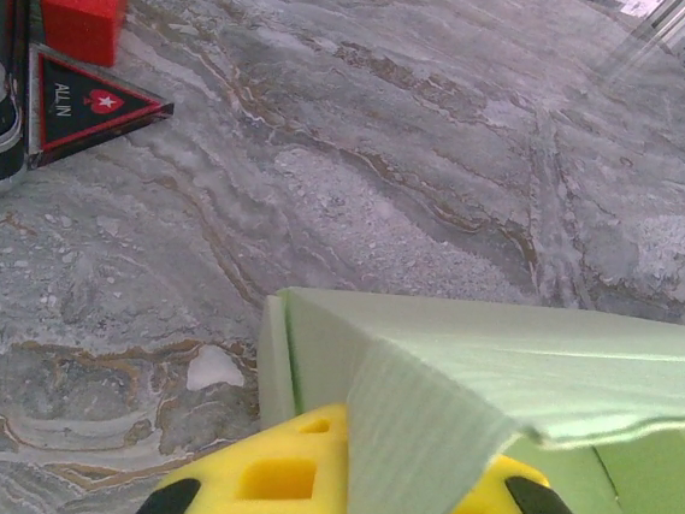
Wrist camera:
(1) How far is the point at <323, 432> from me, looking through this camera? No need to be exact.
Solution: 8 cm
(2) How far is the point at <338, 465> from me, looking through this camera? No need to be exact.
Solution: 7 cm
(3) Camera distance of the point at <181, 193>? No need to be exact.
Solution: 22 cm
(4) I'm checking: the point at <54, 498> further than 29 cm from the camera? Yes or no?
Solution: no
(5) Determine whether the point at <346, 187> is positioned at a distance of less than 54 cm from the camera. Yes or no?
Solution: yes
